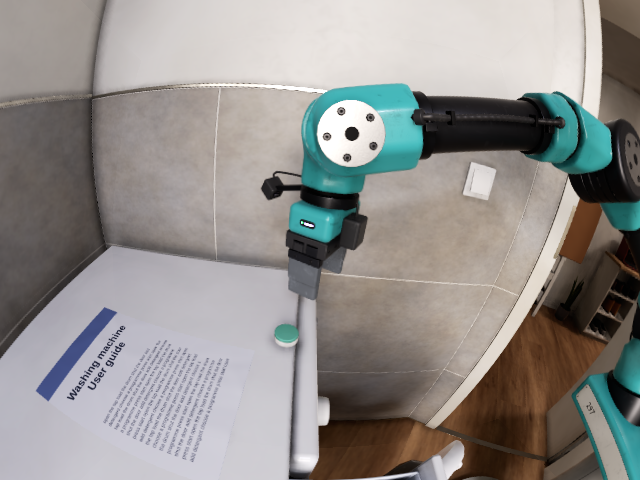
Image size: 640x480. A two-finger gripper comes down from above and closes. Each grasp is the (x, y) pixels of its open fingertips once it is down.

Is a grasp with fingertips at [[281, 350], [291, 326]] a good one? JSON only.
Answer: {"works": true}

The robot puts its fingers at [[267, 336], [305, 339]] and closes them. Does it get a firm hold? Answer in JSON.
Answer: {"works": true}

